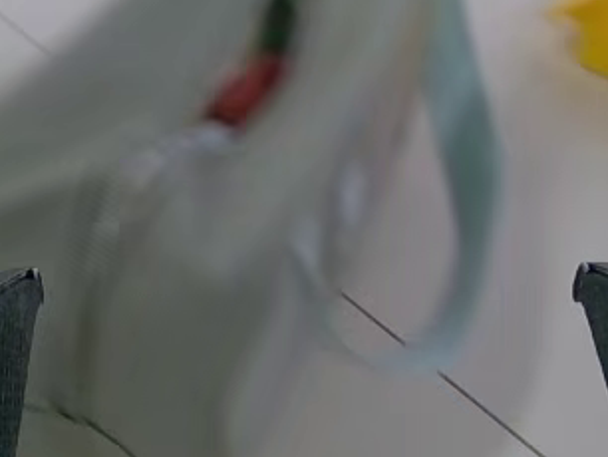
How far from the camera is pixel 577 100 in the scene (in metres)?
0.488

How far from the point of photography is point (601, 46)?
486 mm

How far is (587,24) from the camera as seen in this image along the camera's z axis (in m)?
0.482

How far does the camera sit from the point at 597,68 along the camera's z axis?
0.493 m

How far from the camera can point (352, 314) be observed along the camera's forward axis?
0.339 meters
